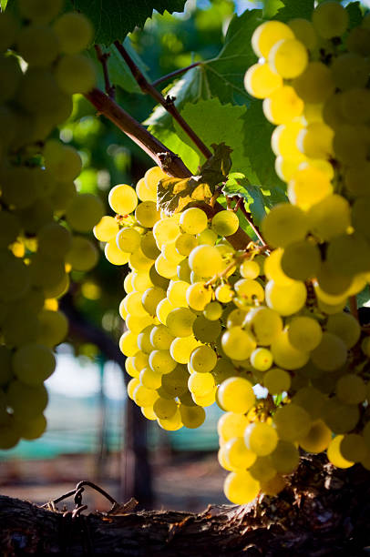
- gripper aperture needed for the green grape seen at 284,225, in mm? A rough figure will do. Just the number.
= 14
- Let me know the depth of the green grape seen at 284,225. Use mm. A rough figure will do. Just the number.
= 261
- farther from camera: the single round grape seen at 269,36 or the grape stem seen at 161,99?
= grape stem
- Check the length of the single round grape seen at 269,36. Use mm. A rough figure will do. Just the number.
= 12
